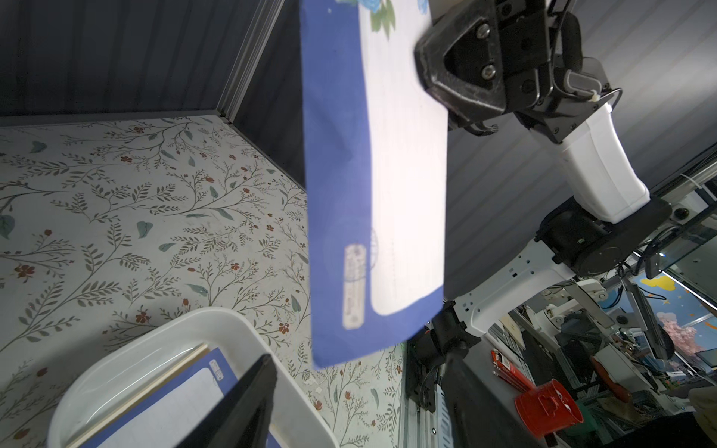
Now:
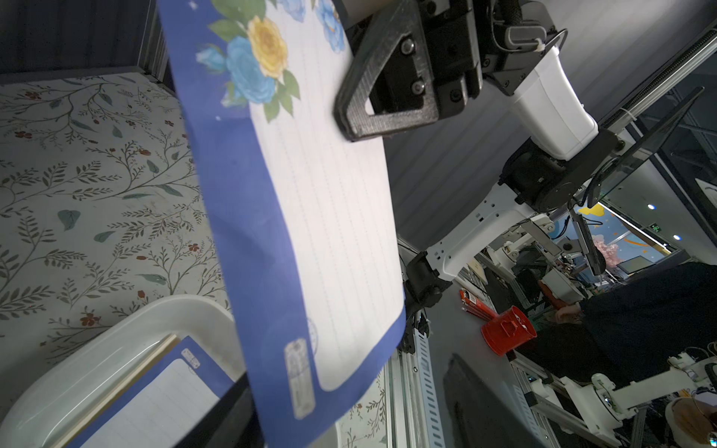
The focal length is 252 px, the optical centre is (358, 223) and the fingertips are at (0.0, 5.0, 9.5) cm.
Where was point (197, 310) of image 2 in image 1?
[229, 324]
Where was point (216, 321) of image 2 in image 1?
[243, 336]
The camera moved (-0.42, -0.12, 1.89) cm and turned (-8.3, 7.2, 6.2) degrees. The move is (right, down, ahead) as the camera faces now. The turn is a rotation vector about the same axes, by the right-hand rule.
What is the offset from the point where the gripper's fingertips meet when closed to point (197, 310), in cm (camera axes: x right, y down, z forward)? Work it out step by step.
In image 1: (229, 324)
Lens distortion: small
With the camera's turn undone = (229, 324) rotated by (8.3, -7.2, -6.2) degrees = (205, 304)
Shift in x = 205 - 197 = 8 px, too small to triangulate
Estimated depth ≈ 28.0 cm
Right of the camera ≈ -17.9 cm
Down from the camera ≈ 9.1 cm
From the fingertips = (right, down, depth) - fingertips = (-17.9, 9.1, 28.0) - (0.0, 5.0, 9.5) = (-17.9, 4.1, 18.5) cm
Between the fingers? no
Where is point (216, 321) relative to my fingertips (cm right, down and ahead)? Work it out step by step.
In image 1: (243, 336)
Lens distortion: small
With the camera's turn undone = (243, 336) rotated by (8.3, -7.2, -6.2) degrees = (222, 313)
Shift in y = 313 - 321 = -8 px, too small to triangulate
Estimated depth ≈ 28.9 cm
Right of the camera ≈ -16.3 cm
Down from the camera ≈ 10.5 cm
From the fingertips = (right, down, depth) - fingertips = (-16.3, 10.5, 28.9) - (0.0, 5.0, 9.5) = (-16.3, 5.5, 19.4) cm
Between the fingers? no
